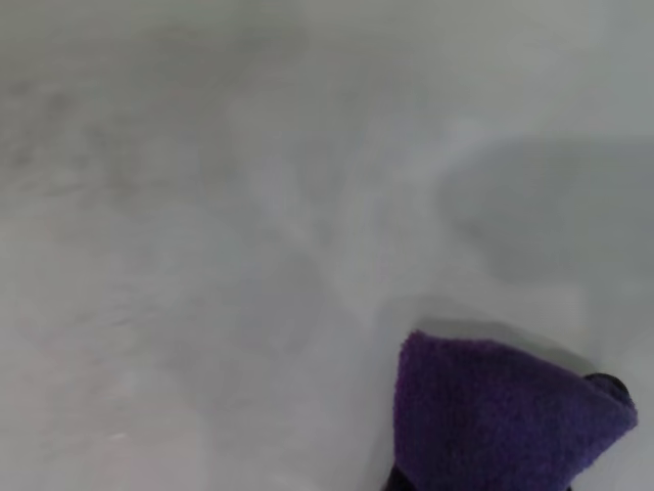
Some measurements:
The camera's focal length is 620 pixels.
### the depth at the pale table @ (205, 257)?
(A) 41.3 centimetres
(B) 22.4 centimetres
(B)

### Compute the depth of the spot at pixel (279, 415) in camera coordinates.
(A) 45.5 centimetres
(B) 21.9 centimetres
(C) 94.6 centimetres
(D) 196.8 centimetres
(B)

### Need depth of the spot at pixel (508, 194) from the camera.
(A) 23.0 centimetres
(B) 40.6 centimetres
(A)

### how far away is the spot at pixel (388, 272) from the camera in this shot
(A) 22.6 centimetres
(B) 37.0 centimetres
(A)

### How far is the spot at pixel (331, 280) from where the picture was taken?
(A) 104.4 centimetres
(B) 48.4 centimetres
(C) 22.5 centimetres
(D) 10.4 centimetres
(C)

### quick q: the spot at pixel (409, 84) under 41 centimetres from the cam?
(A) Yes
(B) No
(A)

